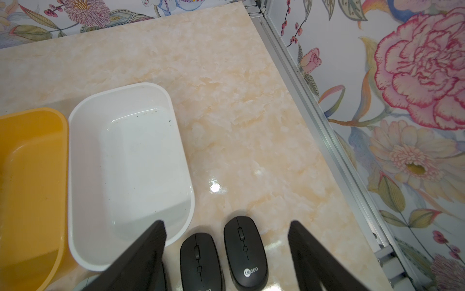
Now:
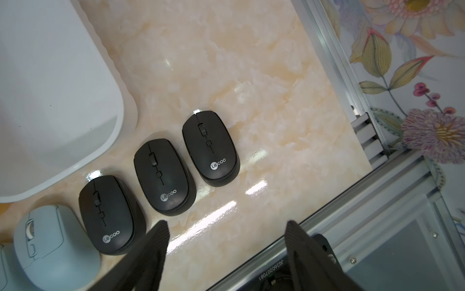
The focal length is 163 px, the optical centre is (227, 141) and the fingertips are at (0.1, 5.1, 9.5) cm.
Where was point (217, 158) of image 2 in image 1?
[251, 265]
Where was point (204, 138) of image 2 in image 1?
[241, 242]
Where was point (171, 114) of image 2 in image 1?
[216, 211]
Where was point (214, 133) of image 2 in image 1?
[250, 239]
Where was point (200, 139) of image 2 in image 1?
[238, 243]
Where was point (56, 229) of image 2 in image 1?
out of view
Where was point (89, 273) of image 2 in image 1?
out of view
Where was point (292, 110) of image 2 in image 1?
[317, 229]
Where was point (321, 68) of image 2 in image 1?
[341, 196]
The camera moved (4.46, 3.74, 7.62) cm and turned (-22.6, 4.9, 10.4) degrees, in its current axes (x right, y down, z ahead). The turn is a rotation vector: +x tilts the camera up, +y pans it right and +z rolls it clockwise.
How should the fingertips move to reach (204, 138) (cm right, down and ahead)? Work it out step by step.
Match in image 1: (241, 242)
Lens distortion: small
Corrected for the turn = (241, 242) rotated by (22.6, -4.9, -10.4) degrees = (236, 165)
Disparity in x = 236 − 204 = 32 px
Pixels from centre = 236 − 227 = 9 px
Depth = (focal length × move right − pixels from centre × move ahead) / disparity = (163 × 4.46 − 9 × 7.62) / 32 = (726.98 − 68.58) / 32 = 658.4 / 32 = 20.6 cm
Right of the camera = (x − centre x) × depth / focal length = (204 − 227) × 20.6 / 163 = -2.9 cm
Down from the camera = (y − centre y) × depth / focal length = (138 − 141) × 20.6 / 163 = -0.4 cm
Offset = (right, down, depth) − fingertips = (-2.9, -0.4, 20.6) − (0.1, 5.1, 9.5) = (-3.0, -5.5, 11.1) cm
Is that point where the fingertips would close? no
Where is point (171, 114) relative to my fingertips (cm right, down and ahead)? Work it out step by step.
Match in image 1: (216, 211)
Lens distortion: small
Corrected for the turn = (216, 211) rotated by (22.6, -4.9, -10.4) degrees = (210, 145)
Disparity in x = 210 − 171 = 39 px
Pixels from centre = 210 − 227 = -17 px
Depth = (focal length × move right − pixels from centre × move ahead) / disparity = (163 × 4.46 − (-17) × 7.62) / 39 = (726.98 − (-129.54)) / 39 = 856.52 / 39 = 22.0 cm
Right of the camera ≈ -7.7 cm
Down from the camera ≈ -3.4 cm
Offset = (right, down, depth) − fingertips = (-7.7, -3.4, 22.0) − (0.1, 5.1, 9.5) = (-7.8, -8.5, 12.5) cm
Is that point where the fingertips would close? no
